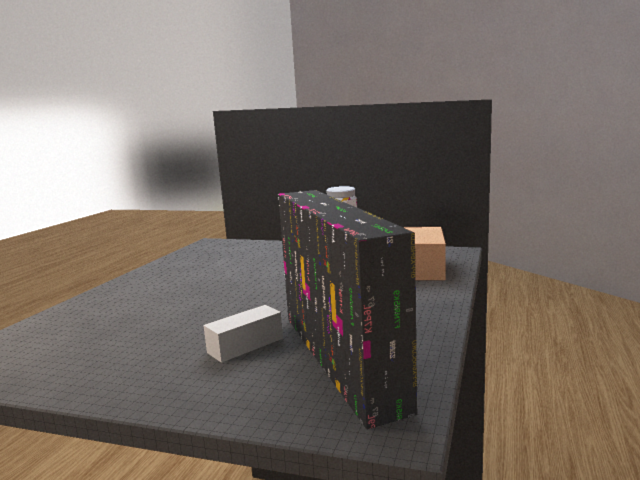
Query: I need to know which is nearer the camera, the block near (243,332) or the box near (353,301).
Result: the box
Query: Tell me if point (287,251) is beyond 35 cm from the camera. Write 1 for yes and 0 for no.
Result: 1
Query: What distance separates point (381,117) from the camera? Measure in cm.
Result: roughly 121.2 cm
Query: what depth is point (348,193) at
Measure in cm.
Result: roughly 103.4 cm
